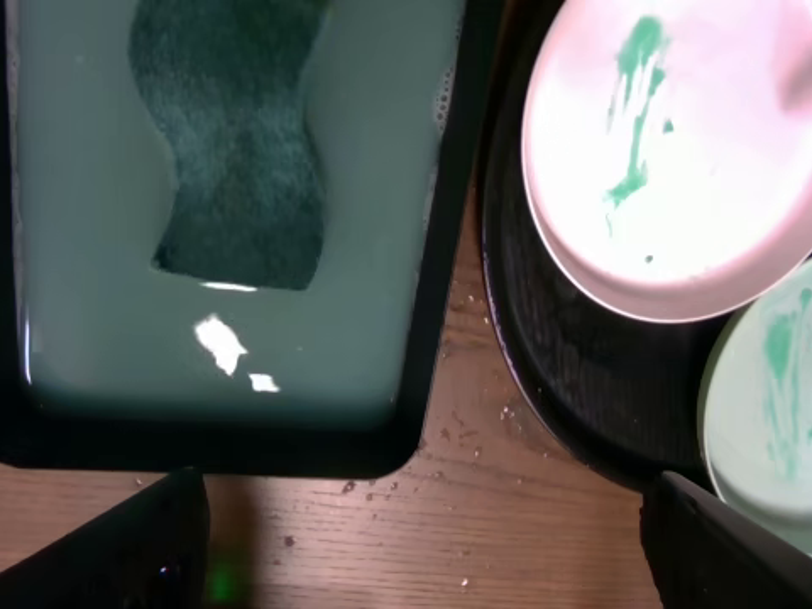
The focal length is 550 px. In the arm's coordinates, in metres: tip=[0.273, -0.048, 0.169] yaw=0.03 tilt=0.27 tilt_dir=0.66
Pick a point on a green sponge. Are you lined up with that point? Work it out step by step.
Green sponge: pixel (217, 49)
Going straight down, the gripper lands at: (344, 270)
Error right in the picture ≈ -0.047 m
Error up in the picture ≈ 0.092 m
Picture right, in the arm's axes = (cos(yaw), sin(yaw)) = (cos(0.03), sin(0.03)) = (1.000, 0.030)
Picture up, in the arm's axes = (-sin(yaw), cos(yaw)) = (-0.030, 1.000)
Move = error right * picture right + error up * picture up = -0.047 * (1.000, 0.030) + 0.092 * (-0.030, 1.000) = (-0.050, 0.091) m
New position = tip + move = (0.273, -0.048) + (-0.050, 0.091) = (0.223, 0.043) m
Distance to move = sqrt((-0.050)^2 + 0.091^2) = 0.104 m
Lined up (within 0.02 m)? 0.104 >= 0.02, so no
